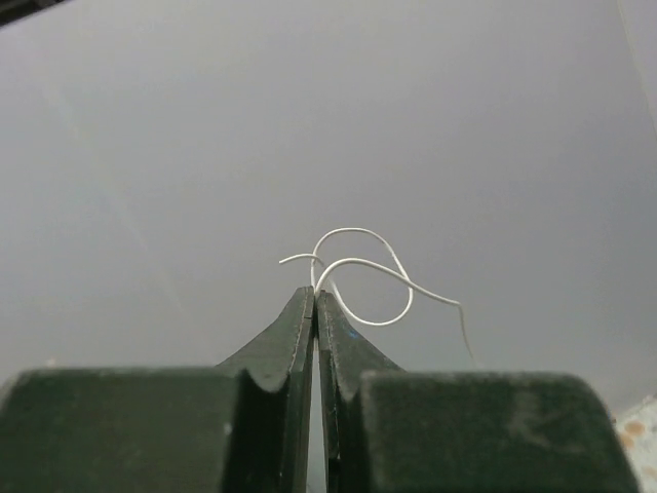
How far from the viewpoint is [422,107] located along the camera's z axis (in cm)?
60.0

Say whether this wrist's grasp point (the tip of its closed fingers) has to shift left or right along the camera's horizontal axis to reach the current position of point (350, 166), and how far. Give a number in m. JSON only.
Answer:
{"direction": "right", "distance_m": 0.046}

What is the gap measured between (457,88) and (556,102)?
0.173 m

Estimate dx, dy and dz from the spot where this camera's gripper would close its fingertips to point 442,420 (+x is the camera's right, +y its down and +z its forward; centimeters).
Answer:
(1.1, -0.5, -11.8)

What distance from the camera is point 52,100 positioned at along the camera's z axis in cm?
51.9

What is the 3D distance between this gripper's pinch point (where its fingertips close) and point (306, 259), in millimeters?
458

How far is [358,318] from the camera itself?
24.59 inches

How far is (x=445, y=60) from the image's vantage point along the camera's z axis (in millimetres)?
595

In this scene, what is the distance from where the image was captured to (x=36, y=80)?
51.3 cm

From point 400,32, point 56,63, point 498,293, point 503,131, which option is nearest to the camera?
point 56,63

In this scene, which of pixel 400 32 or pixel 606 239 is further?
pixel 606 239

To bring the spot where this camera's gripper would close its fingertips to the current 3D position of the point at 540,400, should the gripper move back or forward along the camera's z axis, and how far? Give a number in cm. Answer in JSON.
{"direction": "back", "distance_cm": 11.7}

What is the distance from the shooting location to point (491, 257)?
65.9 centimetres

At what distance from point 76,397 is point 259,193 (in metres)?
0.559

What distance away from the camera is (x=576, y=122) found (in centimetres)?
64.8

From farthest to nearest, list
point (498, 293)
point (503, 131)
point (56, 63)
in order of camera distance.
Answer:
point (498, 293) → point (503, 131) → point (56, 63)

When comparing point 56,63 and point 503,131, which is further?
point 503,131

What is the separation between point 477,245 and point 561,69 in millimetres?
306

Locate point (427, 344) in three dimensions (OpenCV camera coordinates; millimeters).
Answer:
(176, 154, 659)

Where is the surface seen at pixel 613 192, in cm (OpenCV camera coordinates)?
(50.2, -9.9, 68.2)

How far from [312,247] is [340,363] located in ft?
1.724

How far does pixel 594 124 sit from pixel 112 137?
742 mm

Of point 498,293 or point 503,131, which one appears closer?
point 503,131

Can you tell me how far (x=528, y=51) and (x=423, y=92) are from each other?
0.183 metres

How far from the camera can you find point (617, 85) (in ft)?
2.132

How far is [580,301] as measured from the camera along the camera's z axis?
69.9cm

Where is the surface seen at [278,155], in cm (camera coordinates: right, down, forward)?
(-5.9, -13.5, 57.5)
